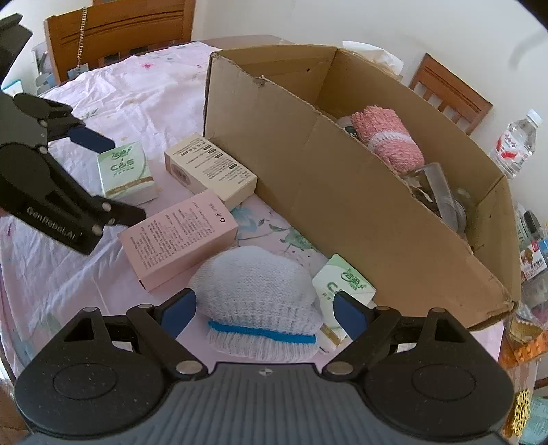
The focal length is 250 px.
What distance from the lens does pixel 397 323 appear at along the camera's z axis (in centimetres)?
7.8

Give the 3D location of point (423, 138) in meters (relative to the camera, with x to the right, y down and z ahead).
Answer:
(0.205, -0.126, 0.267)

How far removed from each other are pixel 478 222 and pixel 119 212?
363mm

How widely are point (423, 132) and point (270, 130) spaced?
0.23m

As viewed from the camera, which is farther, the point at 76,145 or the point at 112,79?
the point at 112,79

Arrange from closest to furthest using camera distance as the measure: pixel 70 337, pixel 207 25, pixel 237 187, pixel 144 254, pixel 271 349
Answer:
pixel 70 337, pixel 271 349, pixel 144 254, pixel 237 187, pixel 207 25

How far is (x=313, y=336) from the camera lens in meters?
0.14

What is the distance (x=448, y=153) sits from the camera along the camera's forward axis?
0.824 ft

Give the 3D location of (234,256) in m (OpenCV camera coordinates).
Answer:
(-0.018, 0.013, 0.150)

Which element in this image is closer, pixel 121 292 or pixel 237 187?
pixel 121 292

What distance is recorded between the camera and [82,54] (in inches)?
14.01

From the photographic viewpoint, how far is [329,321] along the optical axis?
162mm

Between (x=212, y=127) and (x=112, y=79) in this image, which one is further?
(x=112, y=79)

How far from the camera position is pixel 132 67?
0.33 metres

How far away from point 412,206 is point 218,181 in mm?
143

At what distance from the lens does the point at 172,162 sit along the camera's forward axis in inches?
8.12

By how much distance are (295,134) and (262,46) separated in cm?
12.1

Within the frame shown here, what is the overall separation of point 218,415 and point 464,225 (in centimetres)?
29.5

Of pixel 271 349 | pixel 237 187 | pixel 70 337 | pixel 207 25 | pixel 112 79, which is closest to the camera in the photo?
pixel 70 337

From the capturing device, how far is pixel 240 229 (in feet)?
0.69

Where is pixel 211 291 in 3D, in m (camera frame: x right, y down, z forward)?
(-0.031, 0.033, 0.143)

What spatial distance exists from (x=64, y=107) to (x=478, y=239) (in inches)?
17.18

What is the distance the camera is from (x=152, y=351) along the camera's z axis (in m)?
0.06
